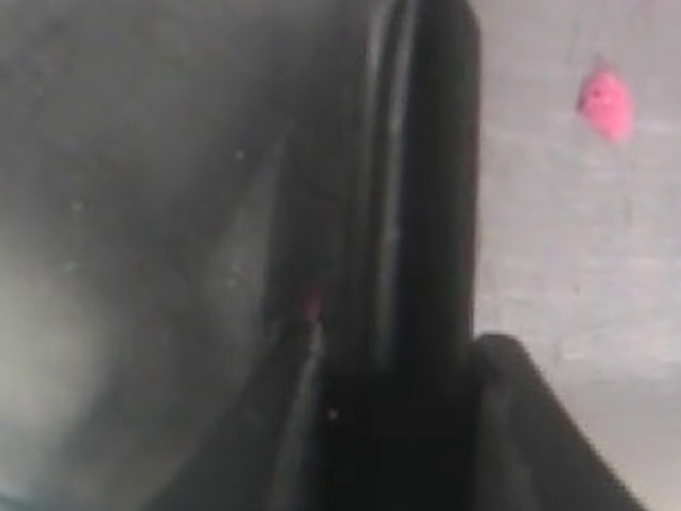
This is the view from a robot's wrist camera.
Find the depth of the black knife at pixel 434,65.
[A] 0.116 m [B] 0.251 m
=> [A]
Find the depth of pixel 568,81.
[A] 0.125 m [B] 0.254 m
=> [A]
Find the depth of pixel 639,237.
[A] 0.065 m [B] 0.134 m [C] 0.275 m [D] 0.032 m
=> [B]
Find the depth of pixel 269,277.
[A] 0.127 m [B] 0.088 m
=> [A]
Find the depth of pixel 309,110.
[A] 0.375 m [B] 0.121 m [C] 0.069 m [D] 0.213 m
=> [B]
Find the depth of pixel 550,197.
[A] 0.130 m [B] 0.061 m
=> [A]
